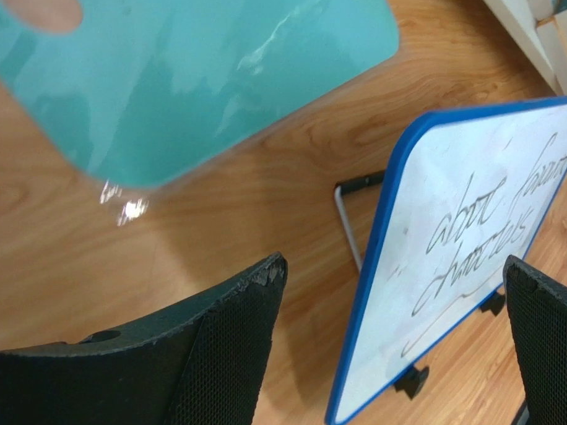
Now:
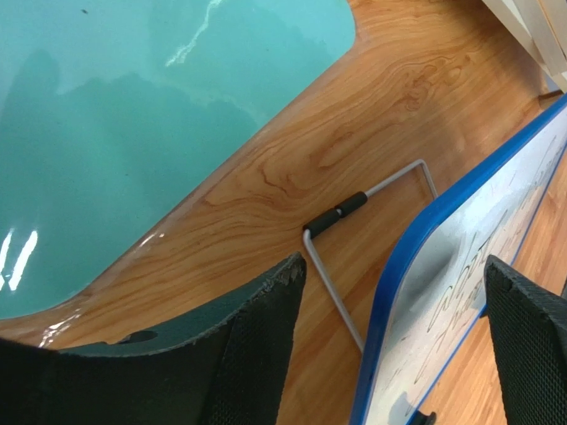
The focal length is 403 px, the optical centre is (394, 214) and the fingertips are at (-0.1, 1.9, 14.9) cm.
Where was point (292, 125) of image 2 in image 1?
[337, 104]
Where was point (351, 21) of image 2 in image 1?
[396, 35]
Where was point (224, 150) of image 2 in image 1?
[283, 108]
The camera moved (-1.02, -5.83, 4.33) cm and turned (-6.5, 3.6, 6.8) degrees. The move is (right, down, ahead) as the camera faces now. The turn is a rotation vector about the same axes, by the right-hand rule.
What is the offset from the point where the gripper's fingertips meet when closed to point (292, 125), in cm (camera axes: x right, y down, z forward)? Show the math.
Same point in image 1: (337, 104)
Lens distortion: small
With the camera's turn undone = (337, 104) rotated by (6.5, -3.6, -6.8) degrees = (292, 61)
Shift in y = 61 - 125 = -64 px
Pixels from centre = 61 - 214 = -153 px
Depth = (focal length * move down - pixels from centre * move ahead) / shift = (403 * (-5.83) - (-153) * 4.33) / (-64) = (-2349.49 - (-662.49)) / (-64) = -1687 / (-64) = 26.4 cm
Right of the camera = (x - centre x) * depth / focal length = (292 - 394) * 26.4 / 403 = -6.7 cm
Down from the camera = (y - centre y) * depth / focal length = (125 - 214) * 26.4 / 403 = -5.8 cm
From the fingertips = (right, down, depth) - fingertips = (-6.7, -5.8, 26.4) - (-0.1, 1.9, 14.9) = (-6.6, -7.7, 11.5) cm
If I closed now, would that point be between the fingertips? no
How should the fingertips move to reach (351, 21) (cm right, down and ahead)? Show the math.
Same point in image 1: (396, 35)
Lens distortion: small
With the camera's turn undone = (396, 35) rotated by (6.5, -3.6, -6.8) degrees = (345, -21)
Shift in y = -21 - 21 = -42 px
Pixels from centre = -21 - 214 = -235 px
Depth = (focal length * move down - pixels from centre * move ahead) / shift = (403 * (-5.83) - (-235) * 4.33) / (-42) = (-2349.49 - (-1017.55)) / (-42) = -1331.94 / (-42) = 31.7 cm
Right of the camera: about -3.5 cm
Down from the camera: about -15.3 cm
From the fingertips = (right, down, depth) - fingertips = (-3.5, -15.3, 31.7) - (-0.1, 1.9, 14.9) = (-3.4, -17.2, 16.8) cm
If I closed now, would that point be between the fingertips? no
